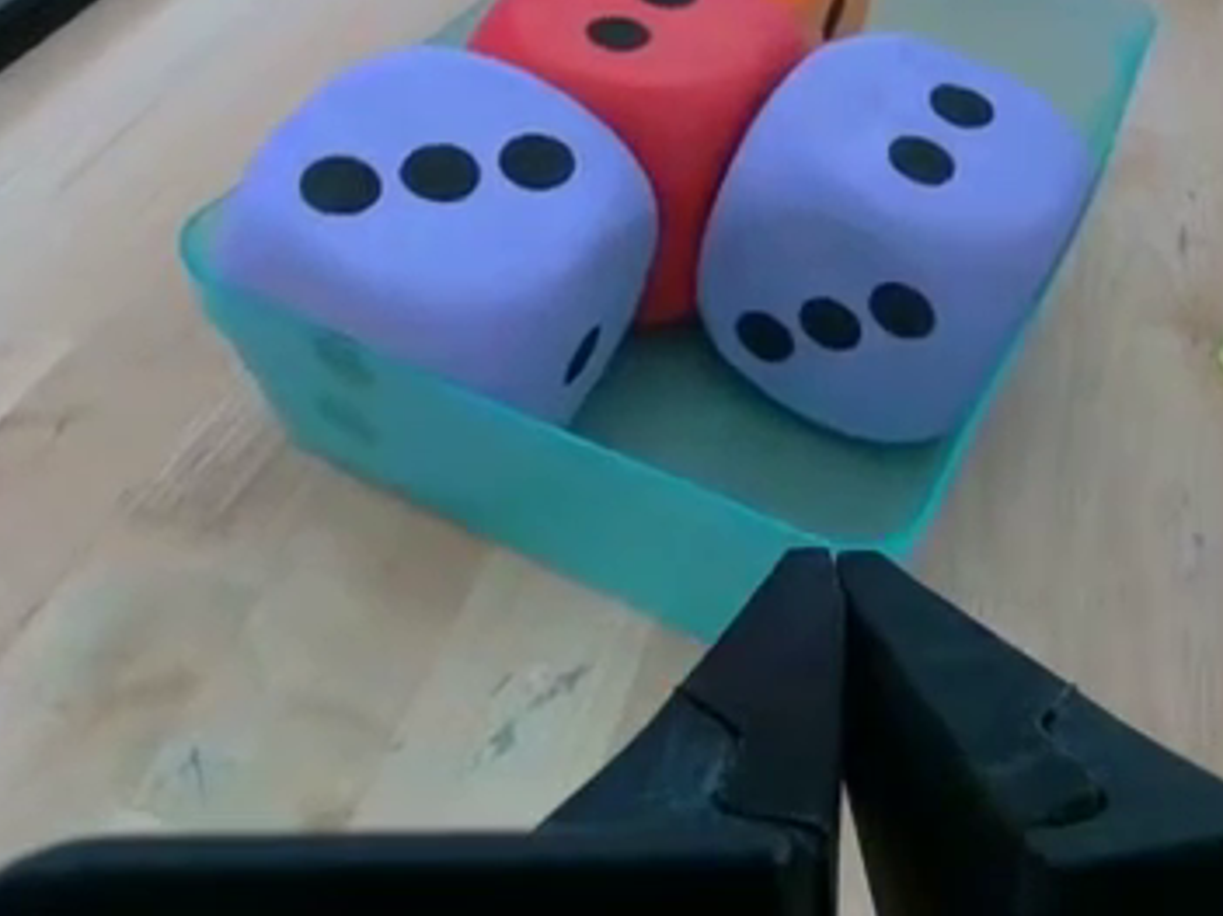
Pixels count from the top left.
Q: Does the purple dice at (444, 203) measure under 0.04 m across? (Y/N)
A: N
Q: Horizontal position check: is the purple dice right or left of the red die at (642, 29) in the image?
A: Left
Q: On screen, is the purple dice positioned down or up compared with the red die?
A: Down
